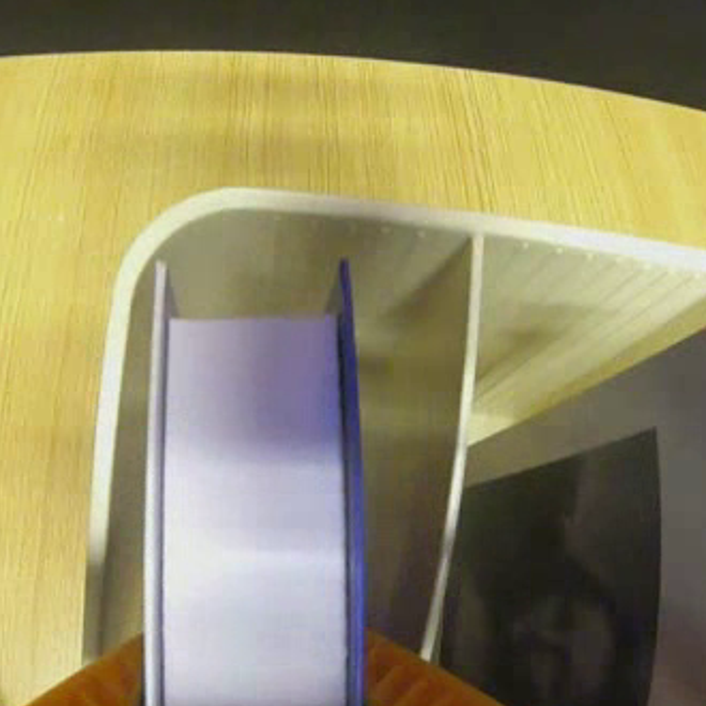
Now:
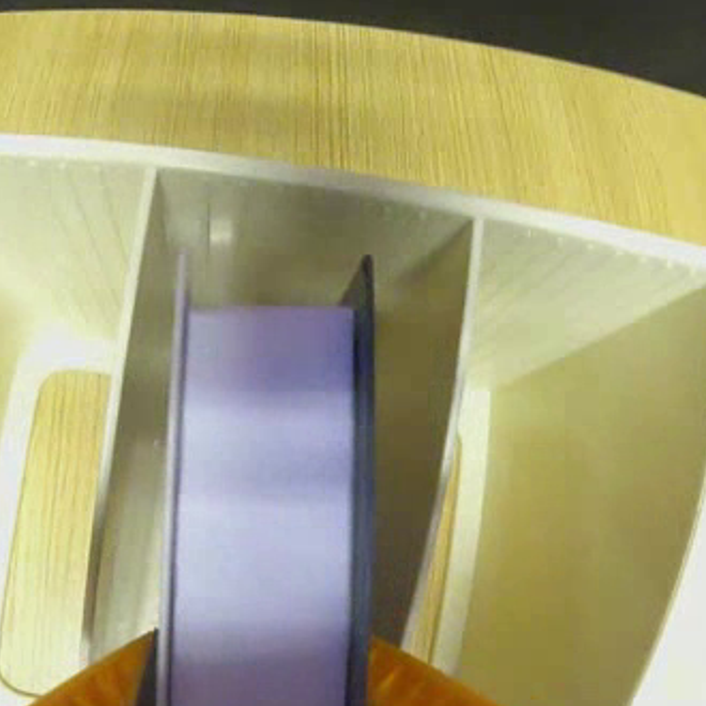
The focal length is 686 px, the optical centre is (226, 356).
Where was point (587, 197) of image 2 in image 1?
[703, 235]
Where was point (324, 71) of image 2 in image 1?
[460, 116]
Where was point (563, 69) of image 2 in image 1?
[667, 110]
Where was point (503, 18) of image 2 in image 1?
[622, 63]
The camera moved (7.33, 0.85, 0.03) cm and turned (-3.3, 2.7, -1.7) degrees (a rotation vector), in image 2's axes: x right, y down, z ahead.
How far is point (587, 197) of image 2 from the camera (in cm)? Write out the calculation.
In image 1: (703, 235)
Lens distortion: too large to triangulate
Depth ≈ 37.1 cm
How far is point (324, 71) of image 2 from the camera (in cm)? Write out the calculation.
In image 1: (460, 116)
Lens distortion: too large to triangulate
Depth ≈ 38.2 cm
